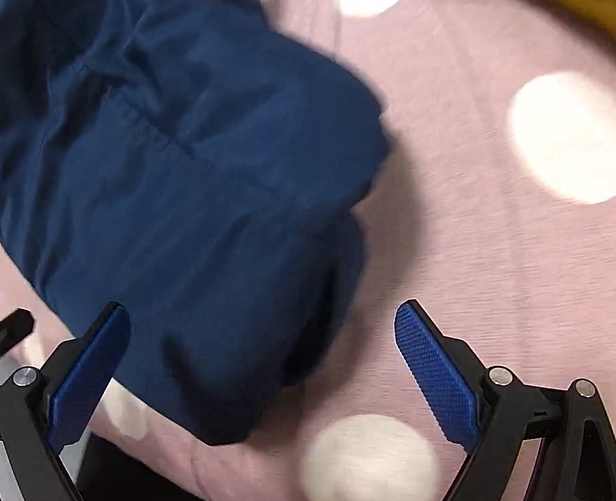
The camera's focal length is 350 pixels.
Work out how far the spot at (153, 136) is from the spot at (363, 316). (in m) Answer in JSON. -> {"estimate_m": 0.119}
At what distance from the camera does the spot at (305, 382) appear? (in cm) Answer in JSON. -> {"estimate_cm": 16.0}
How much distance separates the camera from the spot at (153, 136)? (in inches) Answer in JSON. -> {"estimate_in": 4.9}
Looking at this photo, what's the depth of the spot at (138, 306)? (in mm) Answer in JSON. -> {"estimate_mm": 127}
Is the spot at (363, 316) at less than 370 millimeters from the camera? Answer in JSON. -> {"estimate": true}
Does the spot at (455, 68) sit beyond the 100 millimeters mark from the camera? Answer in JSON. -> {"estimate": true}
